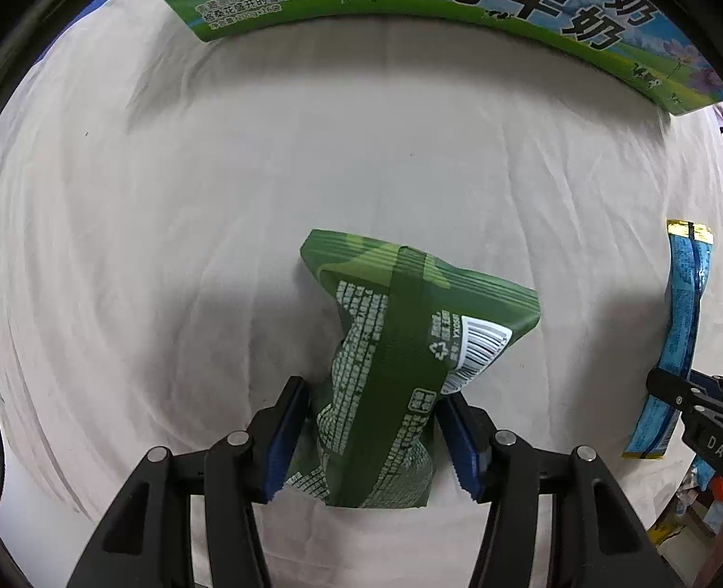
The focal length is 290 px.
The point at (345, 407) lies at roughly 8.4 centimeters from the camera.
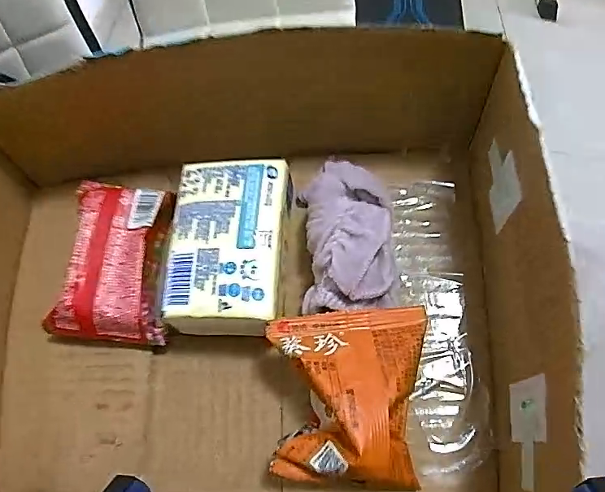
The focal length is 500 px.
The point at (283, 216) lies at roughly 26.9 centimeters from the camera.
